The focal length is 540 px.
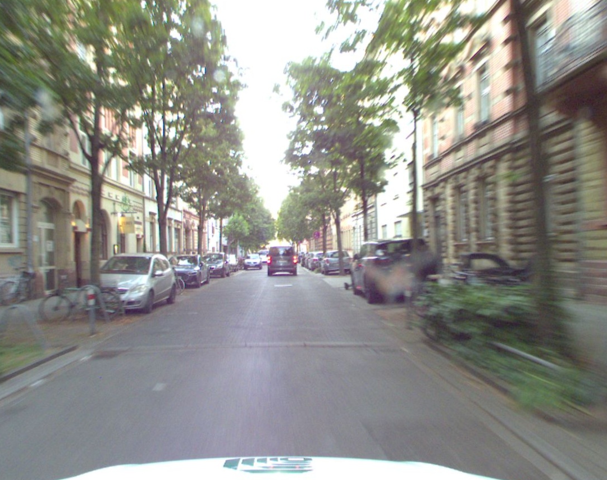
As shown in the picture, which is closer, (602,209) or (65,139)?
(602,209)

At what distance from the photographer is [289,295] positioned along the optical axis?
19028mm

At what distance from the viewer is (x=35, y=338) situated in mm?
10207

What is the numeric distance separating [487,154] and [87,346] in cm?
1333

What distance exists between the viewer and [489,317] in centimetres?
727

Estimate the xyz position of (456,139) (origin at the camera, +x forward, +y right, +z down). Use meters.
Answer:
(20.58, 5.51, -3.63)

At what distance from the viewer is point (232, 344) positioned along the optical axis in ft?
30.8

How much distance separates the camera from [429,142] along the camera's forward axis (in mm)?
24925

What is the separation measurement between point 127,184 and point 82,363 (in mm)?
21921

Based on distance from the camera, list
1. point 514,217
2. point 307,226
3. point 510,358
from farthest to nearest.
1. point 307,226
2. point 514,217
3. point 510,358

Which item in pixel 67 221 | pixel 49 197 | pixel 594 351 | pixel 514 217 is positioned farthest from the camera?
pixel 67 221

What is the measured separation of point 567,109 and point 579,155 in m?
1.43

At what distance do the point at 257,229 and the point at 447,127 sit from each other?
4549 centimetres

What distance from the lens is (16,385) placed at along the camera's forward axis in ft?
21.9

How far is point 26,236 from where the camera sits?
16.9 m

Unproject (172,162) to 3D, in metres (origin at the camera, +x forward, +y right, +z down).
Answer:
(22.40, -5.58, -3.17)

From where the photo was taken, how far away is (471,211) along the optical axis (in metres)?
19.6

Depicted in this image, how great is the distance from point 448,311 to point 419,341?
156cm

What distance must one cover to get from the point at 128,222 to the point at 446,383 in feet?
73.3

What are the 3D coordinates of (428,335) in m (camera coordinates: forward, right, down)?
(8.79, 1.94, 1.50)

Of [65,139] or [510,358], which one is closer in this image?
[510,358]

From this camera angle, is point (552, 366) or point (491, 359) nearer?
point (552, 366)

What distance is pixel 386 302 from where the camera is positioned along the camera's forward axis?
621 inches
